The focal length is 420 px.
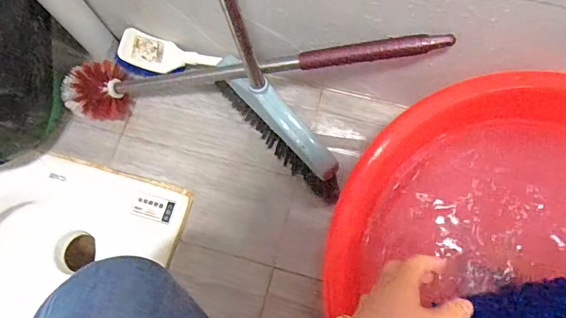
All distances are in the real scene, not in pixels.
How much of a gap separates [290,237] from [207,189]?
0.485 ft

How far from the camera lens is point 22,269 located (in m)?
0.735

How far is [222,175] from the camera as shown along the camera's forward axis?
2.159 feet

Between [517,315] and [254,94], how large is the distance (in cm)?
39.4

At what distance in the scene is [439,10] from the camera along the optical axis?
457mm

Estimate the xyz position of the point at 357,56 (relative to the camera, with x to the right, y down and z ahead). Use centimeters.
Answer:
(9.3, -12.7, 52.2)

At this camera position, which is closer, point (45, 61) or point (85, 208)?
point (45, 61)

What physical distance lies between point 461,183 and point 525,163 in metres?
0.079

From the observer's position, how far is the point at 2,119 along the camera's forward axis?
1.786ft

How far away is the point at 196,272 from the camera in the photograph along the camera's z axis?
24.16 inches

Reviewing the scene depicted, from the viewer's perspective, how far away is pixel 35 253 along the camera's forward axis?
0.746m

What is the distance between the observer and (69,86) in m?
0.619

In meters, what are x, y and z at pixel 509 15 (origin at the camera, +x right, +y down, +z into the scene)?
(0.238, -0.151, 0.444)

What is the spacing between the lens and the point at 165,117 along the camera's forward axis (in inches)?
26.88

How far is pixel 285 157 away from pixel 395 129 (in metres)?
0.213

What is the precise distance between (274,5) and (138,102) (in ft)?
0.956

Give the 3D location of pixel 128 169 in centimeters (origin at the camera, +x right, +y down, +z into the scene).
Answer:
(-24.7, 1.7, 67.7)

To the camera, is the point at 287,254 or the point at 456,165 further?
the point at 287,254

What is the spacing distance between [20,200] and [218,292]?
380mm

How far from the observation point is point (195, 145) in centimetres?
67.6

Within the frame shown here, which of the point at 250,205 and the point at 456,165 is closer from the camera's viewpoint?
the point at 456,165

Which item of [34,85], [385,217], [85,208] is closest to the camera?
[385,217]

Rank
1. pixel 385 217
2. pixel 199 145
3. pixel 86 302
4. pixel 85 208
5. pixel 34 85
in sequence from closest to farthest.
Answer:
1. pixel 86 302
2. pixel 385 217
3. pixel 34 85
4. pixel 199 145
5. pixel 85 208
